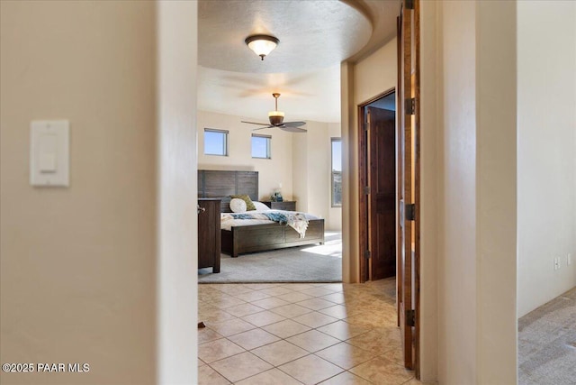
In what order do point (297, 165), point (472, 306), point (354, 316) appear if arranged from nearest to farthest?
point (472, 306) → point (354, 316) → point (297, 165)

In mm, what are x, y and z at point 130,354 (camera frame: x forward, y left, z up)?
(636, 272, -280)

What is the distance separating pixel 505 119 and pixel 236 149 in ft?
25.0

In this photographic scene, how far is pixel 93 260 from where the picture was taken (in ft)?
2.10

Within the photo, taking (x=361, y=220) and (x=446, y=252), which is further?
(x=361, y=220)

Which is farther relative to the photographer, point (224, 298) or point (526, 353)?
point (224, 298)

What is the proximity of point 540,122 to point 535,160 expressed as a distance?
1.22ft

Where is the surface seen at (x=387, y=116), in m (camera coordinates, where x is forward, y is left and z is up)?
(4.50, -1.22, 0.92)

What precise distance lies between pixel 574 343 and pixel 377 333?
1.31 m

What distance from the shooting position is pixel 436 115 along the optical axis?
2002mm

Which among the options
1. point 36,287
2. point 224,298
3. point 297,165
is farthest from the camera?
point 297,165

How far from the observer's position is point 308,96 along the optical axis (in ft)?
22.1

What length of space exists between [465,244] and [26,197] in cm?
147

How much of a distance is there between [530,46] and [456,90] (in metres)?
2.27

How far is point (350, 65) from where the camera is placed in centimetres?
426

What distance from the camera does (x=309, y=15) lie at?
307cm

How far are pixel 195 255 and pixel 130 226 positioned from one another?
5.8 inches

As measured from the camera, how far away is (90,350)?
2.10 ft

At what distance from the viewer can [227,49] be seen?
3850 millimetres

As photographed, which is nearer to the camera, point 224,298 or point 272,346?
point 272,346

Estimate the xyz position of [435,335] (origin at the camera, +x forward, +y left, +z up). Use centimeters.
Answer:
(200, -80, -78)

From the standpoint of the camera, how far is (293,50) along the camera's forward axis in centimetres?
393

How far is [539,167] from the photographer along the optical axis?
335cm
